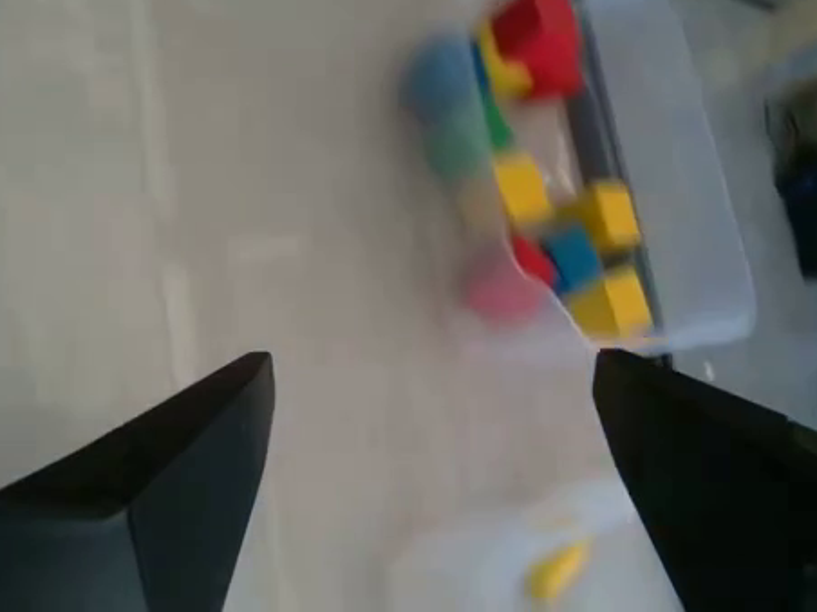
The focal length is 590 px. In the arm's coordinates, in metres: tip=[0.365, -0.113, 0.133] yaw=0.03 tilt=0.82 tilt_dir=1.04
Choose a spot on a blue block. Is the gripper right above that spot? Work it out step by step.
Blue block: at (570, 250)
Going straight down, the gripper lands at: (223, 431)
Error right in the picture ≈ 0.159 m
Error up in the picture ≈ 0.093 m
Picture right, in the arm's axes = (cos(yaw), sin(yaw)) = (cos(0.03), sin(0.03)) = (1.000, 0.030)
Picture up, in the arm's axes = (-sin(yaw), cos(yaw)) = (-0.030, 1.000)
Move = error right · picture right + error up · picture up = 0.159 · (1.000, 0.030) + 0.093 · (-0.030, 1.000) = (0.156, 0.098) m
New position = tip + move = (0.365, -0.113) + (0.156, 0.098) = (0.521, -0.015) m
Distance to move = √(0.156² + 0.098²) = 0.184 m
Lined up (within 0.02 m)? 0.184 ≥ 0.02, so no
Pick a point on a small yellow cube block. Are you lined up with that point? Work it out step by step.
Small yellow cube block: at (602, 212)
Going straight down, the gripper lands at: (223, 431)
Error right in the picture ≈ 0.188 m
Error up in the picture ≈ 0.122 m
Picture right, in the arm's axes = (cos(yaw), sin(yaw)) = (cos(0.03), sin(0.03)) = (1.000, 0.030)
Picture up, in the arm's axes = (-sin(yaw), cos(yaw)) = (-0.030, 1.000)
Move = error right · picture right + error up · picture up = 0.188 · (1.000, 0.030) + 0.122 · (-0.030, 1.000) = (0.184, 0.128) m
New position = tip + move = (0.365, -0.113) + (0.184, 0.128) = (0.549, 0.015) m
Distance to move = √(0.184² + 0.128²) = 0.224 m
Lined up (within 0.02 m)? 0.224 ≥ 0.02, so no
